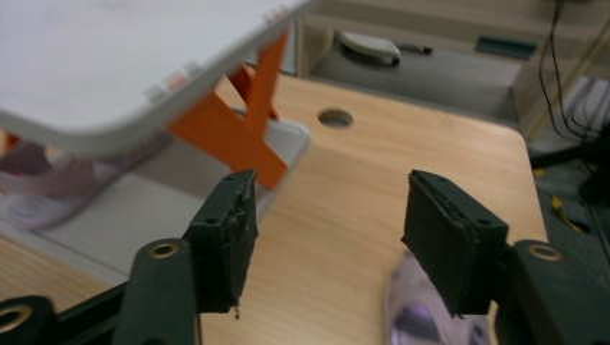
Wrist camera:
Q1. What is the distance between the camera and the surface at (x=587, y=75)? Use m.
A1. 1.160 m

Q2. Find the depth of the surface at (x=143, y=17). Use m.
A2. 0.204 m

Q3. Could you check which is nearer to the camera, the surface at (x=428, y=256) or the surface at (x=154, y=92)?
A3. The surface at (x=428, y=256)

